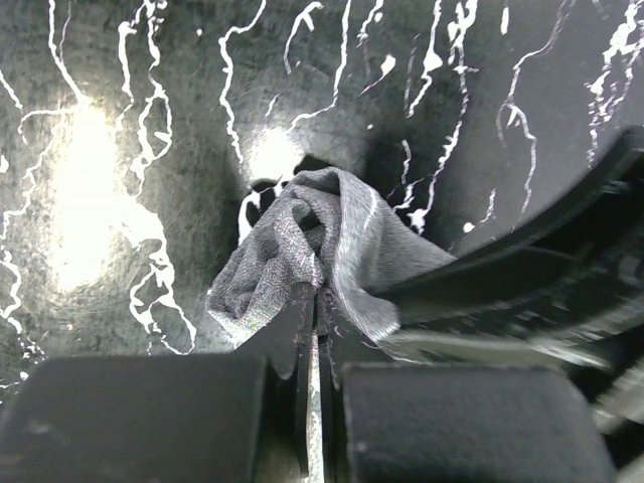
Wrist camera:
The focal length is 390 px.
1. In this picture, how far from the camera is pixel <90, 146>?
a. 0.141m b. 0.078m
a
2. Say how much deeper pixel <565, 76> sits than pixel <511, 439>.
a. 0.065m b. 0.161m c. 0.102m d. 0.254m
b
3. what's the real distance pixel <413, 128> to pixel <325, 82>
a. 0.088m b. 0.172m c. 0.045m d. 0.334m
c
4. How much distance lies between pixel <502, 197> and pixel <582, 142>, point to point?
a. 0.054m b. 0.078m c. 0.112m
a
5. Estimate how far from the lens pixel <502, 197> is.
a. 0.082m b. 0.129m c. 0.203m d. 0.319m
c
6. How far does pixel <582, 142> lie from the point of view of this shot?
a. 0.084m b. 0.132m c. 0.207m d. 0.054m
c
7. Report the depth value at pixel <325, 82>.
a. 0.159m b. 0.090m
a
8. how far away is pixel <413, 128> from the camera in this shot
a. 0.176m b. 0.020m c. 0.042m d. 0.086m
a
